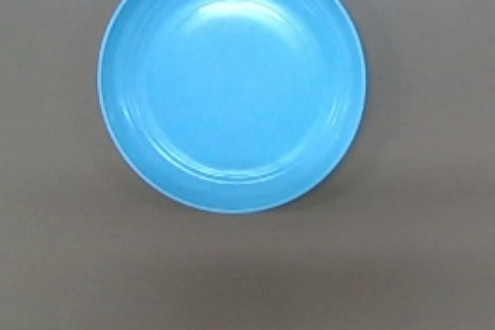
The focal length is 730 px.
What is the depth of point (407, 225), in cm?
57.5
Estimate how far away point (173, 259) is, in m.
0.579
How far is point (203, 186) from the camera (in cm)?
55.5
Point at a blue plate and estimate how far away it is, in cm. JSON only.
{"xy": [233, 55], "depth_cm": 55.1}
